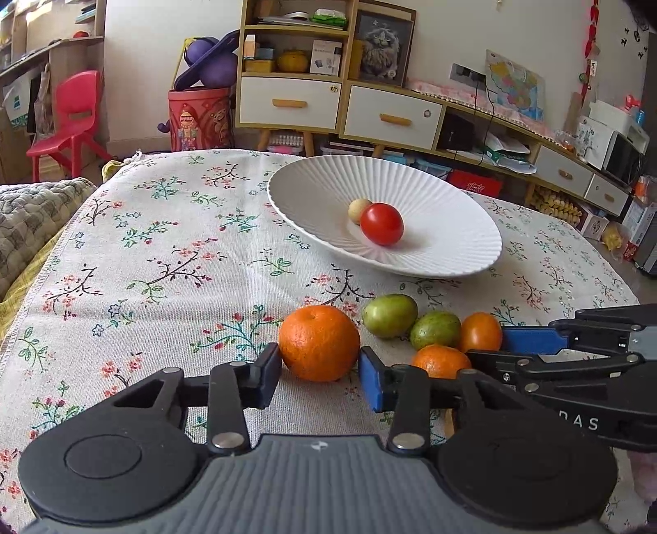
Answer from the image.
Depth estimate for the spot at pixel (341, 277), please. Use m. That's 0.22 m.
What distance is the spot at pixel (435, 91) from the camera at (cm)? 98 cm, roughly.
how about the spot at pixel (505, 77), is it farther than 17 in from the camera yep
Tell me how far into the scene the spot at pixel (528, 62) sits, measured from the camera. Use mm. Maybe 960 mm.
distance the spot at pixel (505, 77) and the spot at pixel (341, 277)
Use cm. Roughly 153 cm.
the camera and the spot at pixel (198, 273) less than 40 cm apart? yep
